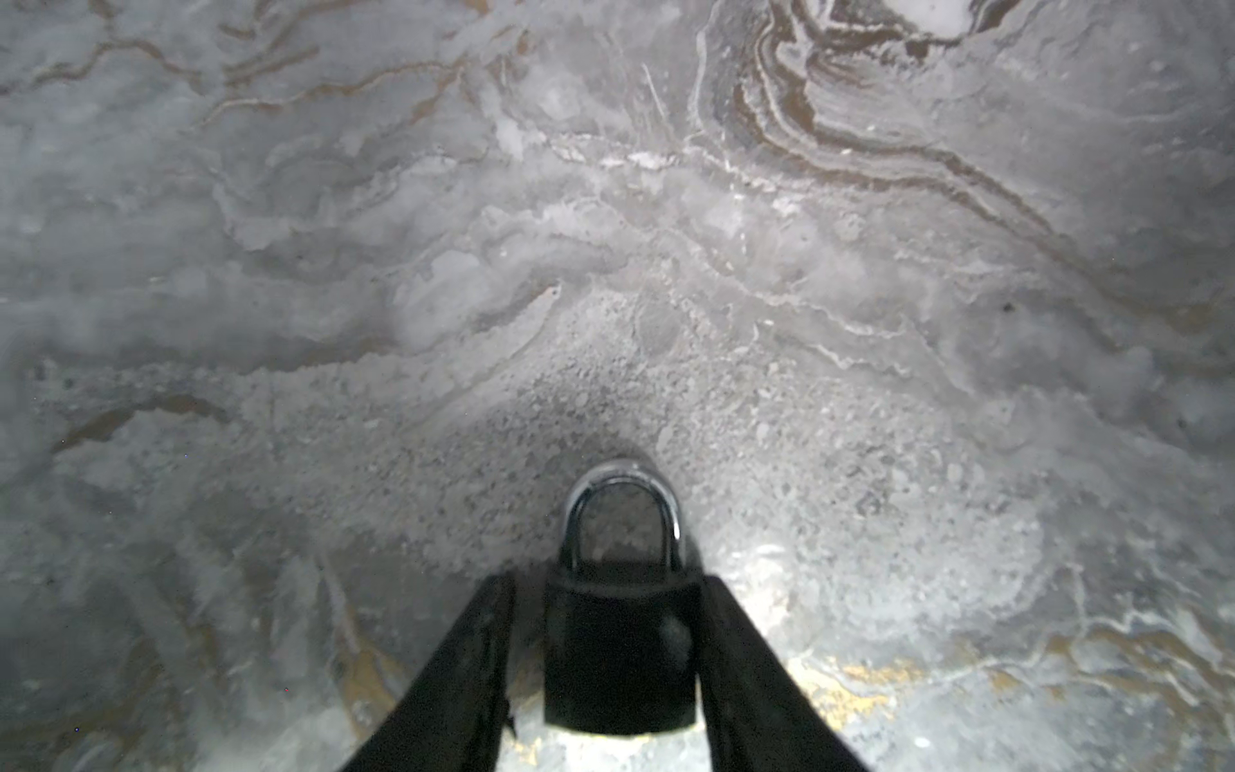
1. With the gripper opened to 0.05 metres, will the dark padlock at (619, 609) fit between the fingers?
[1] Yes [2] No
[1] Yes
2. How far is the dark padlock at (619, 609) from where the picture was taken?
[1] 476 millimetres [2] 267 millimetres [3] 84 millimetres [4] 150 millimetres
[3] 84 millimetres
